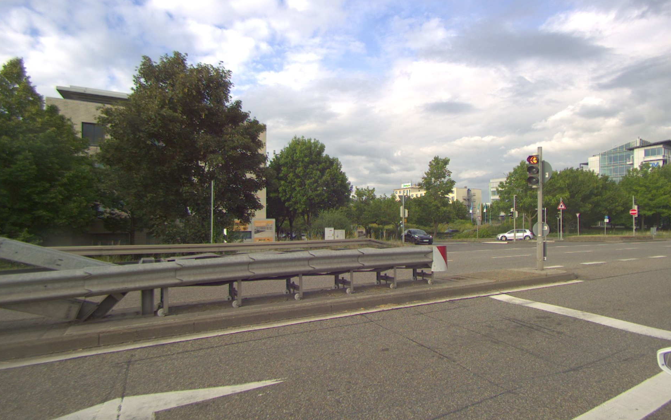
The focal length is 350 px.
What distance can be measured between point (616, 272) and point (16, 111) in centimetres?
2943

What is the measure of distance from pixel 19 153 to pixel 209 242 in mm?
12780

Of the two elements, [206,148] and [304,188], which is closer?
[206,148]

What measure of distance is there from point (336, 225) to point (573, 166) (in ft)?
172

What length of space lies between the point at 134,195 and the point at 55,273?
13024 millimetres

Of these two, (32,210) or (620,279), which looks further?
(32,210)

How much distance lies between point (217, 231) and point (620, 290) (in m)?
15.2

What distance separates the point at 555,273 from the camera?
28.3 ft

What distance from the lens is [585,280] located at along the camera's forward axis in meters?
8.24

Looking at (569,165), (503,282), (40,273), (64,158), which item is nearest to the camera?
(40,273)

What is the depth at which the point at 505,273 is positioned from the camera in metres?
8.28

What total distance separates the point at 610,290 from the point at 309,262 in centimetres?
638

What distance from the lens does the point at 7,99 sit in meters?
19.4

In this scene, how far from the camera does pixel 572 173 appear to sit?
53.6 meters

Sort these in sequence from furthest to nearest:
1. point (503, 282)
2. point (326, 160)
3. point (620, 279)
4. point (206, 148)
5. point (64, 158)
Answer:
point (326, 160)
point (64, 158)
point (206, 148)
point (620, 279)
point (503, 282)

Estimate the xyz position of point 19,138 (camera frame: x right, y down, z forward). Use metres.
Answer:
(-17.26, -3.73, 19.08)

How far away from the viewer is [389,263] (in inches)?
263

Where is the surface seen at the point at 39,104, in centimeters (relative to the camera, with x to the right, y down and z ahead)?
(-1687, -575, 1992)

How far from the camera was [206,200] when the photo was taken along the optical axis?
53.9 ft

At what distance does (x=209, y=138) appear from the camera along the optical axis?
14980 mm

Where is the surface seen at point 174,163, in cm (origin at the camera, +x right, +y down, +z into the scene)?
(-751, -210, 1624)

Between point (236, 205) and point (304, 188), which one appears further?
point (304, 188)

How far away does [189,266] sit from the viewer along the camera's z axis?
4.77 meters
